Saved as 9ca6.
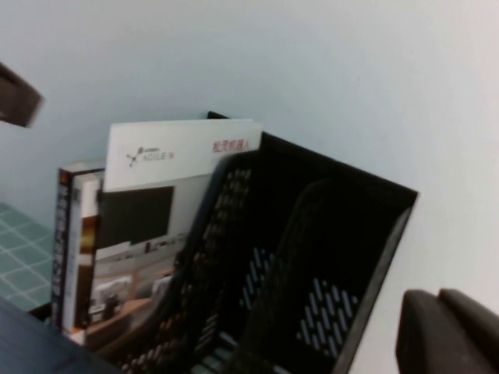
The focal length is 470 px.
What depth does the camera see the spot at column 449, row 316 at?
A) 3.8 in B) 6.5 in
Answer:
A
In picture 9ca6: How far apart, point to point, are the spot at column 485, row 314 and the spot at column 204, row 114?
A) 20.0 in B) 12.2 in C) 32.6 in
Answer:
A
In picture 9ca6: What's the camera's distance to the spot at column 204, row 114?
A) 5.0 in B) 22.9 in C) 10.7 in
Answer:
B
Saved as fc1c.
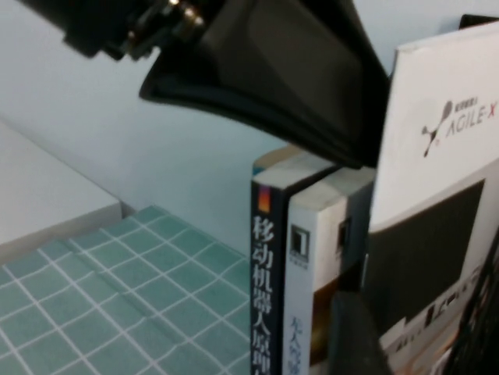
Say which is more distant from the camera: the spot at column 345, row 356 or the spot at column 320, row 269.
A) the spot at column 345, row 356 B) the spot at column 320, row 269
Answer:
B
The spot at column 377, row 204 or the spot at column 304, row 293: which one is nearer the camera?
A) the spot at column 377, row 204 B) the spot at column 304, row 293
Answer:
A
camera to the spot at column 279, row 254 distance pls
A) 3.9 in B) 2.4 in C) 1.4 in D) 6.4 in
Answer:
D
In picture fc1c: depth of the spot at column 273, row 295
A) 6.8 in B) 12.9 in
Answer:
A
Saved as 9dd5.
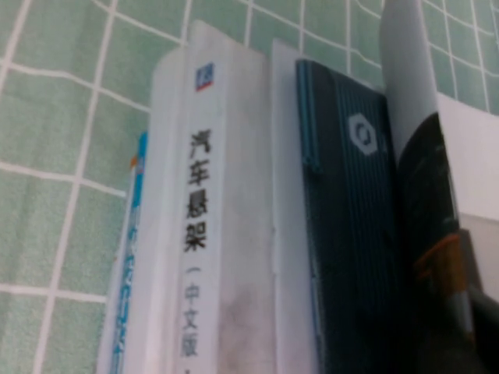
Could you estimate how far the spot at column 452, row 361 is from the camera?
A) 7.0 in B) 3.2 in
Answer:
B
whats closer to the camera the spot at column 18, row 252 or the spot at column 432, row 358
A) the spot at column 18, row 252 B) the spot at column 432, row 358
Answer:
B
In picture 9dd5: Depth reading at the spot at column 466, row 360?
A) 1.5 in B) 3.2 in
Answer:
B
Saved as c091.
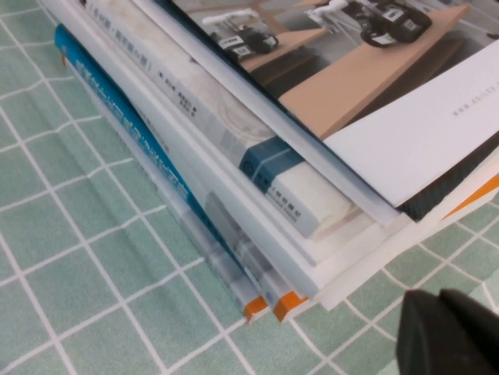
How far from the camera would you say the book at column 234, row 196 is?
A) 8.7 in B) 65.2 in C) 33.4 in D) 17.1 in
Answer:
A
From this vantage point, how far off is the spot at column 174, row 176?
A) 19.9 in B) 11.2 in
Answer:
B
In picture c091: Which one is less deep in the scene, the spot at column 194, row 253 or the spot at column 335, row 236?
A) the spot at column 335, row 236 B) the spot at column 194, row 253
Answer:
A
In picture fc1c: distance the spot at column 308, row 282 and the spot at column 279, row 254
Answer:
0.5 in
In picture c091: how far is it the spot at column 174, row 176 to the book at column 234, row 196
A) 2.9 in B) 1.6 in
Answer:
A
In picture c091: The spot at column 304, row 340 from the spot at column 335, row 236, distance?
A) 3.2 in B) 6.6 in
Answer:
A
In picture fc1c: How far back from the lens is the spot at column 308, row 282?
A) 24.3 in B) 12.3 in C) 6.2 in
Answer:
C
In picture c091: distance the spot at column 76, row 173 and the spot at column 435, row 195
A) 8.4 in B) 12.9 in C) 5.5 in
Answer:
A
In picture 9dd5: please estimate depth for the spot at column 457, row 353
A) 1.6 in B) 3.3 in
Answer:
B
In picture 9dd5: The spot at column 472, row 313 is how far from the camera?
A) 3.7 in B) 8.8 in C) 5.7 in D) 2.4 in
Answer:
A
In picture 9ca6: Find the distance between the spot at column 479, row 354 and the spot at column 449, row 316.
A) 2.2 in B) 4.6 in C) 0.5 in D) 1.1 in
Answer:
C
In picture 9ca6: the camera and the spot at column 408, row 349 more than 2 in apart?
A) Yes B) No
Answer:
A
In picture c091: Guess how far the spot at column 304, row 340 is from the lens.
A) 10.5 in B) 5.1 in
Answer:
A
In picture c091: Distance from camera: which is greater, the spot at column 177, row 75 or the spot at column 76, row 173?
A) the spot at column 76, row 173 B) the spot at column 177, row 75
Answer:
A
